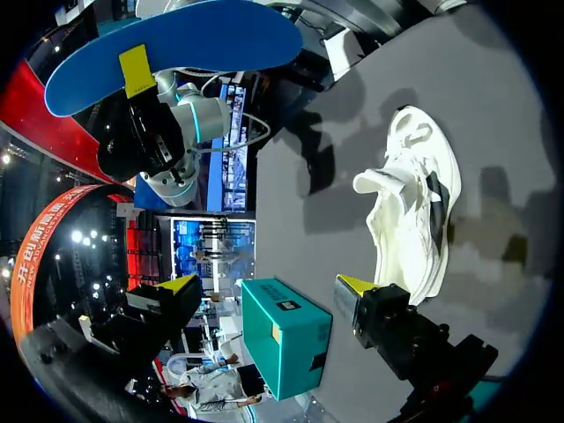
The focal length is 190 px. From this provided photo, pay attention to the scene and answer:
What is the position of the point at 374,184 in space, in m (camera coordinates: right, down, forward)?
(0.096, -0.026, 0.162)

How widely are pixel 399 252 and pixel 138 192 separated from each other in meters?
2.800

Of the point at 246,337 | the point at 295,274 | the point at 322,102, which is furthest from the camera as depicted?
the point at 246,337

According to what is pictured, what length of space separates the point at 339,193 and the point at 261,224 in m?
0.547

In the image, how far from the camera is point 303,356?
1.164 ft

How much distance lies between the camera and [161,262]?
4.973 metres

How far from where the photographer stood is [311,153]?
1.714ft

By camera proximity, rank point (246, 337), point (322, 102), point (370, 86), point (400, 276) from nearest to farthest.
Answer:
point (400, 276) < point (370, 86) < point (322, 102) < point (246, 337)

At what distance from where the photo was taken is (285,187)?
26.70 inches

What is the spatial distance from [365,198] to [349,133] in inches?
6.16

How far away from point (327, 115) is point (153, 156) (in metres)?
0.442

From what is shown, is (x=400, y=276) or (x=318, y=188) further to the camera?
(x=318, y=188)

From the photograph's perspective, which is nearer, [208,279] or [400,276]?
[400,276]

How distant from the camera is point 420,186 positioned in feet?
0.505

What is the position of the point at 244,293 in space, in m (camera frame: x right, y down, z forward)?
(-0.124, 0.320, 0.674)

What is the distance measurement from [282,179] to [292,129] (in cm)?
19.5

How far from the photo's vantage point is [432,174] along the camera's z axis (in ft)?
0.556

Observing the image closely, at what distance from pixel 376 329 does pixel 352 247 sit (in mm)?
336

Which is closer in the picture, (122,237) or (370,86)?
(370,86)

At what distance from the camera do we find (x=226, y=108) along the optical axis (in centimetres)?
35.4

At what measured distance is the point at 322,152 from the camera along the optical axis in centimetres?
47.4

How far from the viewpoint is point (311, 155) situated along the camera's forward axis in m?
0.522

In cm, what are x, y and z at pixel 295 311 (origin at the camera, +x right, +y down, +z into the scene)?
(5.0, 25.7, 42.8)
